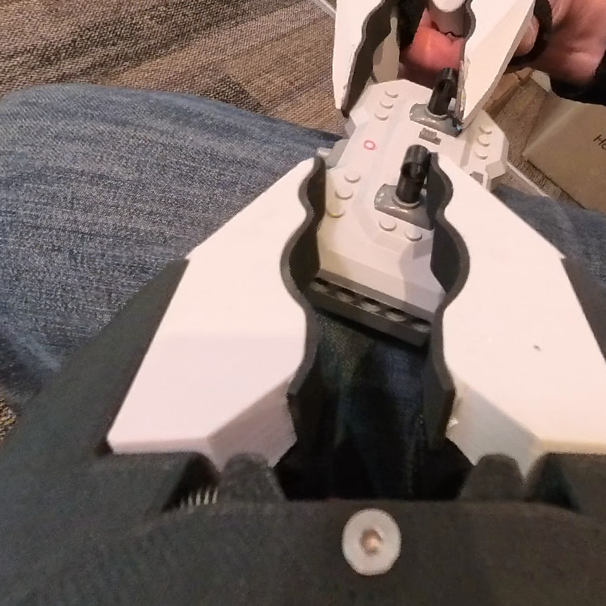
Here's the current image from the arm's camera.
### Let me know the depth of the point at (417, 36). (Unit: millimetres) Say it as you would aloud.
Two hundred fifteen millimetres.

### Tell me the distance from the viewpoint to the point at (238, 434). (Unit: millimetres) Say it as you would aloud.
Seventy-one millimetres.

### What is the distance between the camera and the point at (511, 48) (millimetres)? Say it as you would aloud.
One hundred fifty-three millimetres.

